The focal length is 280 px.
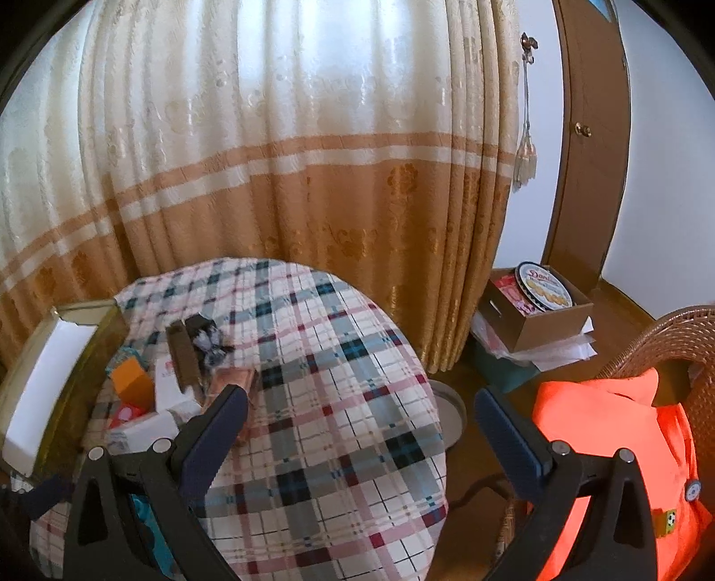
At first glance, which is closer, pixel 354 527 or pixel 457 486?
pixel 354 527

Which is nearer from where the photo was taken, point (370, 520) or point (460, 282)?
point (370, 520)

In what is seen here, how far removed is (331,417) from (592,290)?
6.294ft

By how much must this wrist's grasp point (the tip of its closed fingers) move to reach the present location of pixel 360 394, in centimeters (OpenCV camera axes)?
(-0.1, 3.4, 8.8)

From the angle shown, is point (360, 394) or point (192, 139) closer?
point (360, 394)

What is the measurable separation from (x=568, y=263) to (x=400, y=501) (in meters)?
1.428

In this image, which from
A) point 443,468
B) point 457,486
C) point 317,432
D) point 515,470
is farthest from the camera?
point 457,486

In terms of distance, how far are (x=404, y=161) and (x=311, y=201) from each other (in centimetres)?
24.4

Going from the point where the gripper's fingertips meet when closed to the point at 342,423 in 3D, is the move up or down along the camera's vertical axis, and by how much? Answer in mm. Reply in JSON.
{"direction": "down", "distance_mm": 52}

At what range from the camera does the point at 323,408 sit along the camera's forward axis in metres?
0.209

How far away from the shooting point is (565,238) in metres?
0.984

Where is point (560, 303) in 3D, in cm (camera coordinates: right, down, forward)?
(67.4, -1.4, 75.1)

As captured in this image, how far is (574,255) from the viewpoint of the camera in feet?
3.495

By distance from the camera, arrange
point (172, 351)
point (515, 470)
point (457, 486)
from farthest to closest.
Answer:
point (457, 486) > point (172, 351) > point (515, 470)

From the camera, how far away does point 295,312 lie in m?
0.312

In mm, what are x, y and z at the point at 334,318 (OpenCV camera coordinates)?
(-28, 11, 296)

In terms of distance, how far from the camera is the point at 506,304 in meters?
0.760

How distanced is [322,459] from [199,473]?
127mm

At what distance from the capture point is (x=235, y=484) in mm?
154

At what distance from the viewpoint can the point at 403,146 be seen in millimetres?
555

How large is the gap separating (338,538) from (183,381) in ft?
0.554

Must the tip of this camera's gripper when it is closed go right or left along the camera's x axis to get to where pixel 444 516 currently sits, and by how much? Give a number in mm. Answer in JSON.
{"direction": "right", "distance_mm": 52}

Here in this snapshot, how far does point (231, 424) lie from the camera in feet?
0.289

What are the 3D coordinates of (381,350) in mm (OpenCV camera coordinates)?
(20, 40, 255)

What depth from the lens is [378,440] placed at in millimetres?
182

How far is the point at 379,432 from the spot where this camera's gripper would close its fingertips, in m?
0.080

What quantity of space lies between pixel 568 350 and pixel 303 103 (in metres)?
1.006
